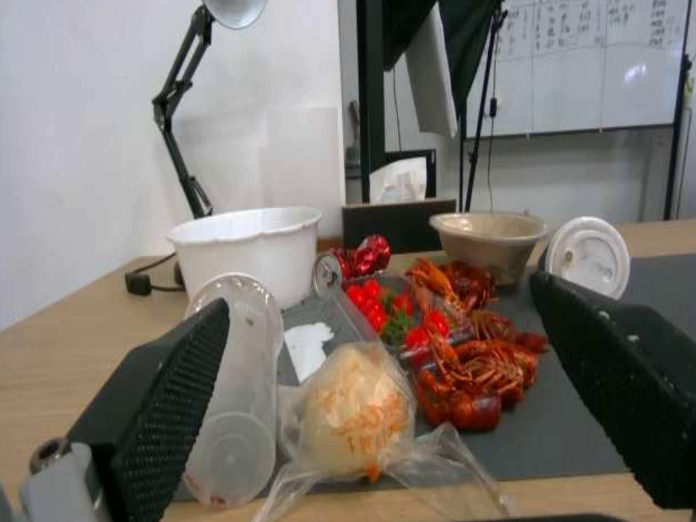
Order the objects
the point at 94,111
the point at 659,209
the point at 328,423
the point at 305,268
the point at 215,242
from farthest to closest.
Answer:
the point at 659,209, the point at 94,111, the point at 305,268, the point at 215,242, the point at 328,423

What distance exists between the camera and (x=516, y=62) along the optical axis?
8.061 ft

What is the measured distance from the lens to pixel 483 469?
0.24m

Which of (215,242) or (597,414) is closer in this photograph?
(597,414)

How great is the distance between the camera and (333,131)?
76.7 cm

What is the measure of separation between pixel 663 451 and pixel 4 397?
51.6 centimetres

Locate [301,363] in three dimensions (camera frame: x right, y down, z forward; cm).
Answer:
(-4.7, 8.1, 38.0)

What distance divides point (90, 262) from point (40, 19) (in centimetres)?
40.2

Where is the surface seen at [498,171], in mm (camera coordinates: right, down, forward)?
(1223, -540, 2970)

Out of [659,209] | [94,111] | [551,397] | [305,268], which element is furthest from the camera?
[659,209]

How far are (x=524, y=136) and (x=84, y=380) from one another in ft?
9.12

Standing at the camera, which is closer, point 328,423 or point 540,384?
point 328,423

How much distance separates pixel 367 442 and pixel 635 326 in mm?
170

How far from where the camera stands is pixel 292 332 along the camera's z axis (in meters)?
0.45

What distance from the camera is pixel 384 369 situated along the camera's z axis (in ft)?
0.84

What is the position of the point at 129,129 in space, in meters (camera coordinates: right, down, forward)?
(-0.488, -0.221, 0.813)

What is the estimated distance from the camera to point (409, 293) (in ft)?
1.58

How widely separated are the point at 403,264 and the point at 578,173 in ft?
9.62

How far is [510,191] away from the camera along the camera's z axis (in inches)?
118.01

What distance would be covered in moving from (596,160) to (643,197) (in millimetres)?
428

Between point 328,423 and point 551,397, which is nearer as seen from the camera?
point 328,423

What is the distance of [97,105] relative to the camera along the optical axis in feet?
2.64

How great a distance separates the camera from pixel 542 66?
2.46 m
